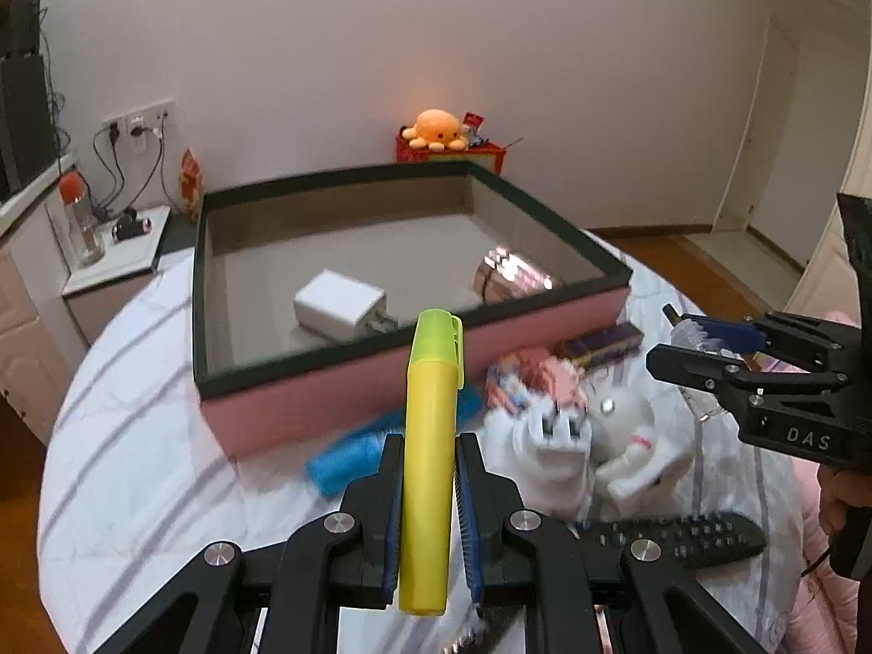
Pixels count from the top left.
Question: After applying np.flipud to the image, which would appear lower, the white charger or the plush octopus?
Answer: the plush octopus

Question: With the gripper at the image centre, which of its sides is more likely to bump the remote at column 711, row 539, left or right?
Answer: right

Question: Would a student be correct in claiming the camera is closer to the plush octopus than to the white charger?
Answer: no

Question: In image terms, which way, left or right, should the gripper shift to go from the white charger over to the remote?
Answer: right

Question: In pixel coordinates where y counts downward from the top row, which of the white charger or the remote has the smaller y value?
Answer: the white charger

